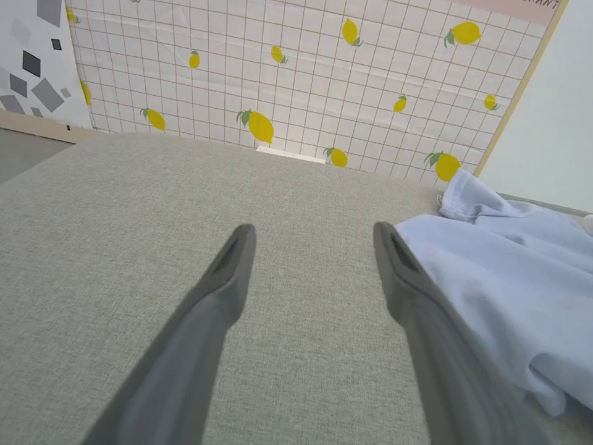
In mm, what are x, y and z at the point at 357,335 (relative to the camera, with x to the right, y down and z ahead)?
(43, 79, 210)

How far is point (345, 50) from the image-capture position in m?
0.771

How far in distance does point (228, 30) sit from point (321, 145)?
407mm

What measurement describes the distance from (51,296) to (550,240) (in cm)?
45.3

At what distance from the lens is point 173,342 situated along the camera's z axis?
6.6cm

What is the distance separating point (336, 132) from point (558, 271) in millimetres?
728

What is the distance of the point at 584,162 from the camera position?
3.378 ft

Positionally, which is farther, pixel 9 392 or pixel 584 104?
pixel 584 104

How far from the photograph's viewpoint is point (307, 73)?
32.19 inches

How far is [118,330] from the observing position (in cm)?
19.3

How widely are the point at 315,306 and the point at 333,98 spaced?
0.757 meters

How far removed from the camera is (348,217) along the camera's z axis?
320mm

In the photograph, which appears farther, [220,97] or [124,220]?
[220,97]

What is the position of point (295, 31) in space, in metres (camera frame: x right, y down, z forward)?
(-0.003, -0.499, 0.762)

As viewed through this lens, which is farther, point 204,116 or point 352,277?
point 204,116

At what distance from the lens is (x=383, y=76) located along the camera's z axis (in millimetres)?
794

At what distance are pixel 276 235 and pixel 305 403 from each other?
142 millimetres

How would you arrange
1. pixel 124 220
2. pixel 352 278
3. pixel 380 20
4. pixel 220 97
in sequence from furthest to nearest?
1. pixel 220 97
2. pixel 380 20
3. pixel 124 220
4. pixel 352 278

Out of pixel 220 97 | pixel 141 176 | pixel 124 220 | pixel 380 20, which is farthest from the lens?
pixel 220 97

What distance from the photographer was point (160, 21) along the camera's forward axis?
2.602ft

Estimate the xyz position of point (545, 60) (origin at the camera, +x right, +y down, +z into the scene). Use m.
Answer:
(0.768, -0.501, 0.862)

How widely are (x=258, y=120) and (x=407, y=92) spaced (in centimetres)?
44.2

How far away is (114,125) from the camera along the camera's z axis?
1.008 metres
